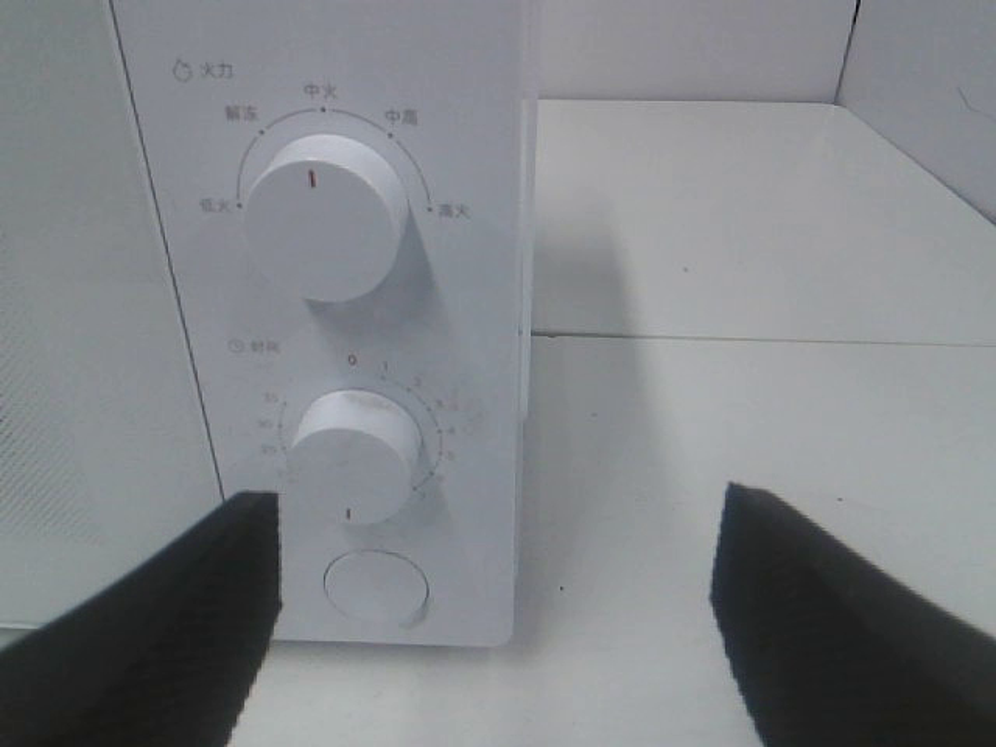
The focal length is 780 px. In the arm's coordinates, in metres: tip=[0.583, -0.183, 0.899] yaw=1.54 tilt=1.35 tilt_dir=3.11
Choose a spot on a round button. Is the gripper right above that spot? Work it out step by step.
Round button: pixel (375, 589)
Spot straight below the gripper: below the picture
Offset right in the picture ≈ -0.035 m
Offset up in the picture ≈ 0.093 m
Picture right, in the arm's axes = (cos(yaw), sin(yaw)) = (cos(1.54), sin(1.54)) = (0.031, 1.000)
Picture up, in the arm's axes = (-sin(yaw), cos(yaw)) = (-1.000, 0.031)
Move = offset right × picture right + offset up × picture up = -0.035 × (0.031, 1.000) + 0.093 × (-1.000, 0.031) = (-0.094, -0.032) m
Target = tip + move = (0.583, -0.183) + (-0.094, -0.032) = (0.489, -0.215) m
Distance to move = √((-0.094)² + (-0.032)²) = 0.099 m
Lined up (within 0.02 m)? 0.099 ≥ 0.02, so no
